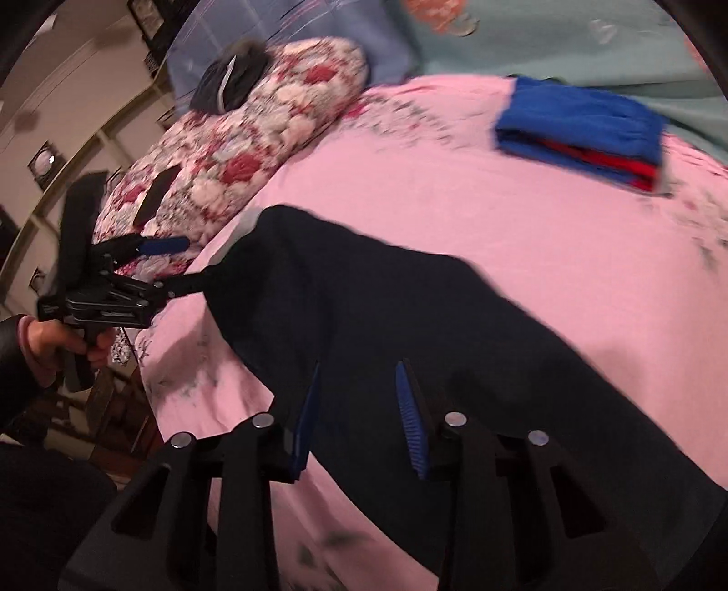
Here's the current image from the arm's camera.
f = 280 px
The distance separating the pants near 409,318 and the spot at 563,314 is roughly 4.7in.
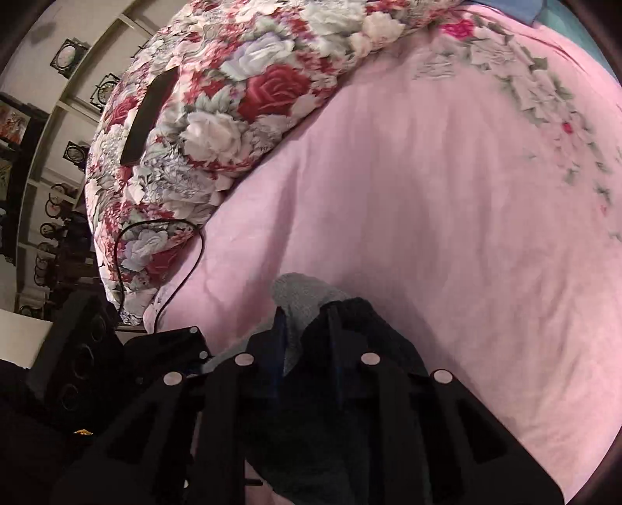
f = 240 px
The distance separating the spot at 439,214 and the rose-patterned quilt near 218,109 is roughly 8.8in.
